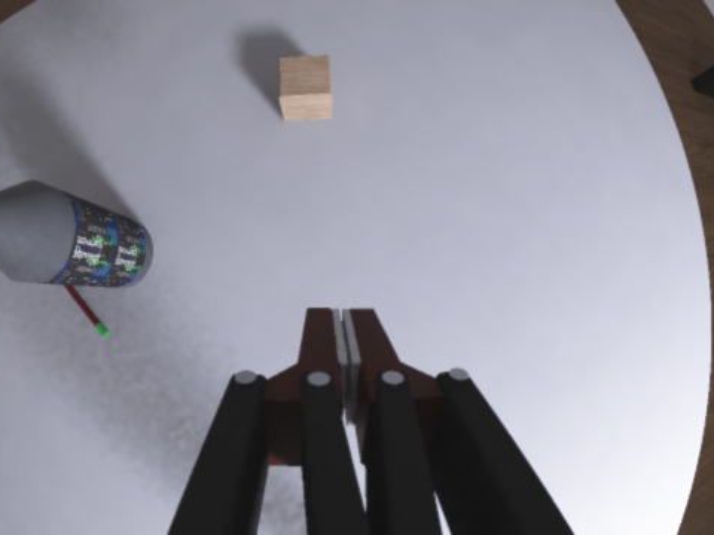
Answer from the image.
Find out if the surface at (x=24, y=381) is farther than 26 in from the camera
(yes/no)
No
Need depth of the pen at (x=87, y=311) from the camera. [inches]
About 11.0 in
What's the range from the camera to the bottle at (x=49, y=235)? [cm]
About 15.5 cm
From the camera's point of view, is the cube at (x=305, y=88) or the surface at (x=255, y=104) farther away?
The surface at (x=255, y=104)
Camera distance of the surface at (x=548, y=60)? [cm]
About 35.5 cm
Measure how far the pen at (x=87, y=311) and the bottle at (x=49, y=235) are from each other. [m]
About 0.164 m
